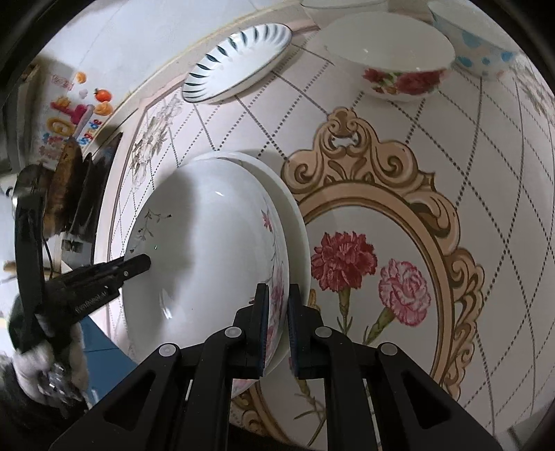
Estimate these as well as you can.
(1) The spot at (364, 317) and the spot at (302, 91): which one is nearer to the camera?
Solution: the spot at (364, 317)
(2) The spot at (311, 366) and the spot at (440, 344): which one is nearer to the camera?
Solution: the spot at (311, 366)
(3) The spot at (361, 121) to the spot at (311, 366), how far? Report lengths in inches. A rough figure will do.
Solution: around 7 inches
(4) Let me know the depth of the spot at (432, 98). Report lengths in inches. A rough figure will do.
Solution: around 5 inches
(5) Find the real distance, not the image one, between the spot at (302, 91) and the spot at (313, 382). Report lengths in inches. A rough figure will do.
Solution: around 10 inches
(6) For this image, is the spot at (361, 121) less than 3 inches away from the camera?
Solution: no
